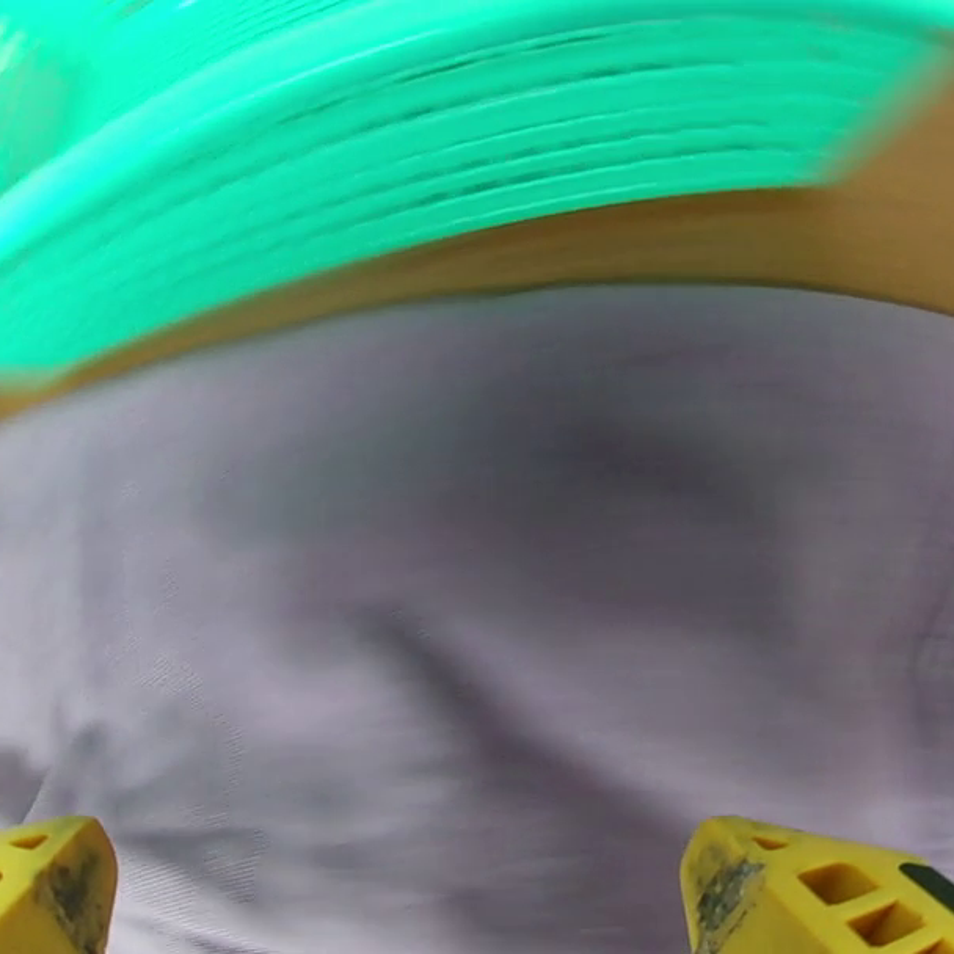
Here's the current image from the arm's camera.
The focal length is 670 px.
| gripper tip distance to the basket @ (273, 157) | 11.6 cm. |
